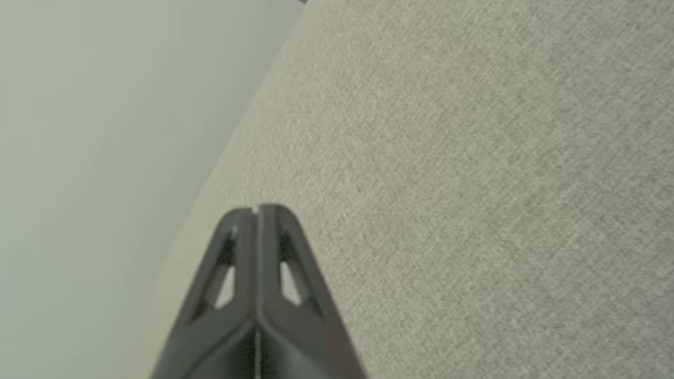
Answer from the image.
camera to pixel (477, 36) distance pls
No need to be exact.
259 mm
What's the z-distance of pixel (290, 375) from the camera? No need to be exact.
74 mm
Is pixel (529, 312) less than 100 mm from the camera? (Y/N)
N
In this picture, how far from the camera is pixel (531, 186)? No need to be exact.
215 mm
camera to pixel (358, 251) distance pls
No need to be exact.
281 mm
